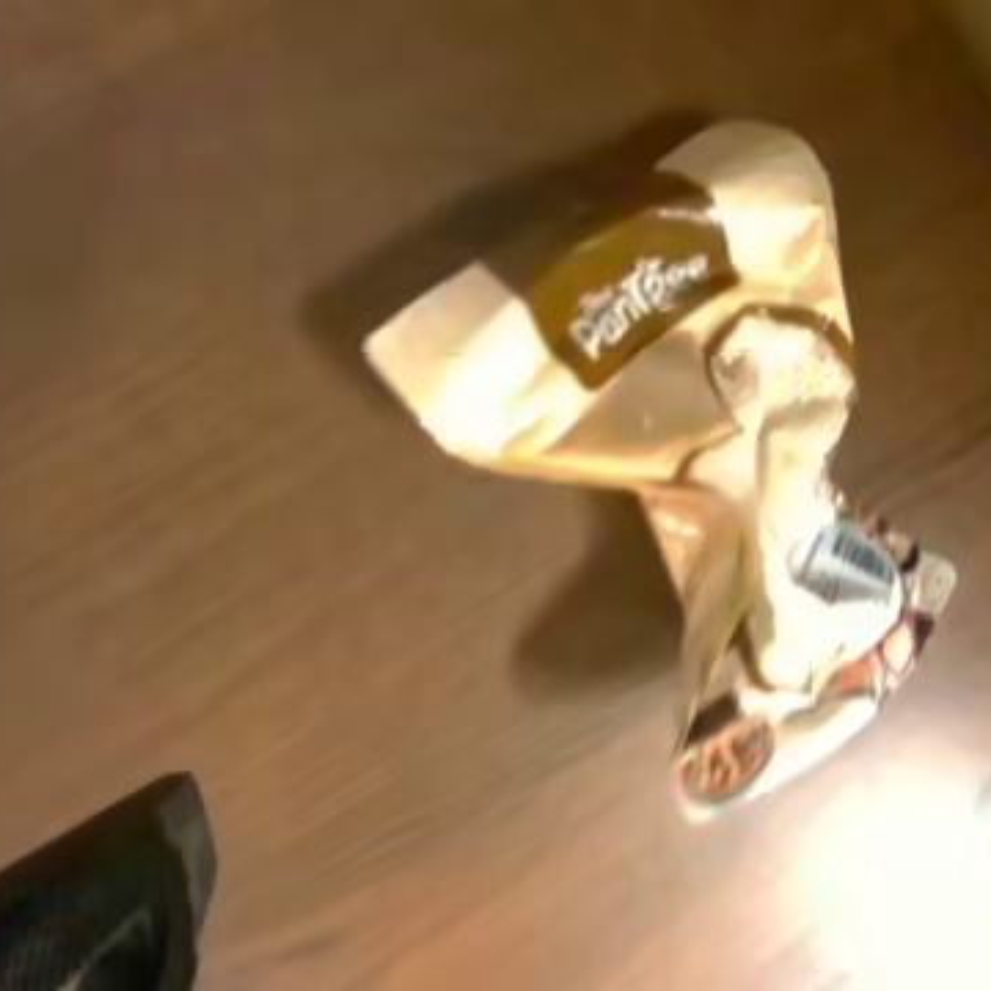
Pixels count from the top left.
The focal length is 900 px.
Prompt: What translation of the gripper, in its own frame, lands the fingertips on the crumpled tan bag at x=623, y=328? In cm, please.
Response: right 0.2 cm, up 0.0 cm, forward 21.1 cm

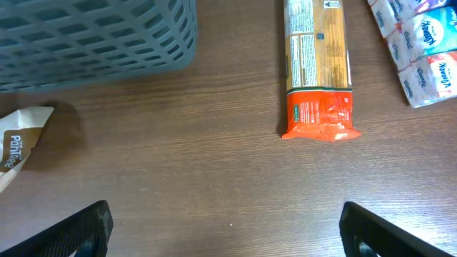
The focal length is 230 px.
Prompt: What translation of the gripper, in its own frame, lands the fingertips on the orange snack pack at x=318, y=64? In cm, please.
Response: right 12.4 cm, up 1.9 cm, forward 25.1 cm

